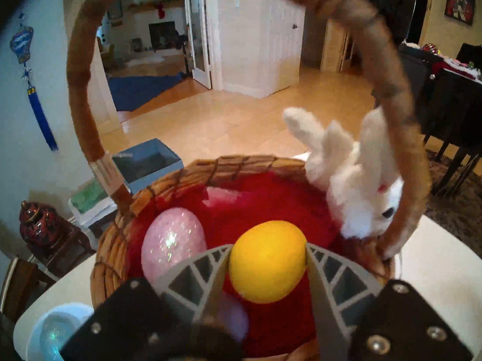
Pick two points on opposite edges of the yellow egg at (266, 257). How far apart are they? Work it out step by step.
Physical span ≈ 4.3 cm
Edge pixels: (265, 303), (268, 221)
Span in the image = sqrt((268 - 265)^2 + (303 - 221)^2) = 82 px
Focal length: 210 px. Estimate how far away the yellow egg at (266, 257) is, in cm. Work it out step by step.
Depth = focal length * physical span / span in the image = 210 * 4.3 / 82 = 11.0 cm
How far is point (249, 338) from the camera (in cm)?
12.9
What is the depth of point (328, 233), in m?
0.185
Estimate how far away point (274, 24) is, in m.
2.516
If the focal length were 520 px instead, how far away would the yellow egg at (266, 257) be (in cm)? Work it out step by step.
Depth = focal length * physical span / span in the image = 520 * 4.3 / 82 = 27.3 cm
